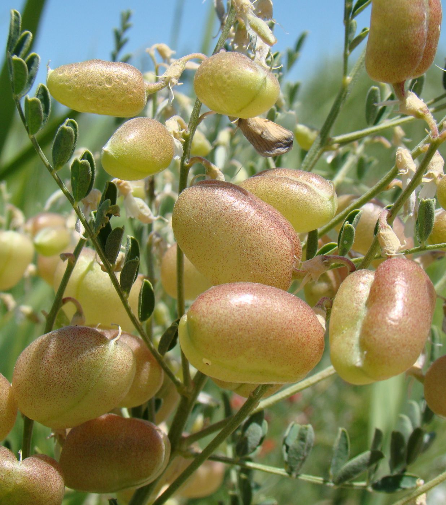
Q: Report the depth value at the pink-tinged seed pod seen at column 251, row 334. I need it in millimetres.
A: Depth: 114 millimetres.
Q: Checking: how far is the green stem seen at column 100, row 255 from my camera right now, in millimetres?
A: Close to 132 millimetres.
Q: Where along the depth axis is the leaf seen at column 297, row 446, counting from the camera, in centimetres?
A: Approximately 16.4 centimetres.
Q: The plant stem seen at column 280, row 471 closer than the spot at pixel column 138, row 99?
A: no
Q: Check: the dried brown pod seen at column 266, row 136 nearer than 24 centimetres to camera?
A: yes
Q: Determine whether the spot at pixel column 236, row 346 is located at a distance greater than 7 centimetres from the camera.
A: yes
